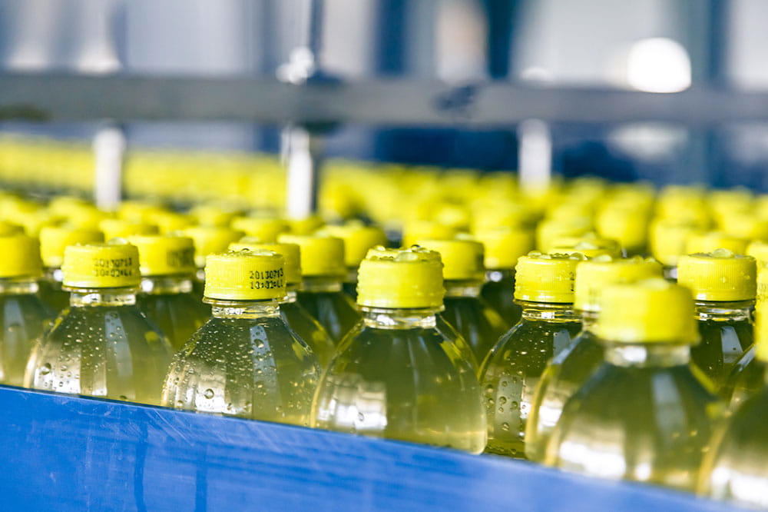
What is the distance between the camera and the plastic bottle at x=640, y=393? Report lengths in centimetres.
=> 53.1 cm
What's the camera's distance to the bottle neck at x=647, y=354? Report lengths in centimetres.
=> 53.3 cm
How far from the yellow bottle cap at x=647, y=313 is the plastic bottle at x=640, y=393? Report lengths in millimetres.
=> 31 mm
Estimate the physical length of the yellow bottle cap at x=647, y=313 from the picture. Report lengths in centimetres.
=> 2.9 cm
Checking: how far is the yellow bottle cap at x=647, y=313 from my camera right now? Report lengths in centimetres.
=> 51.4 cm
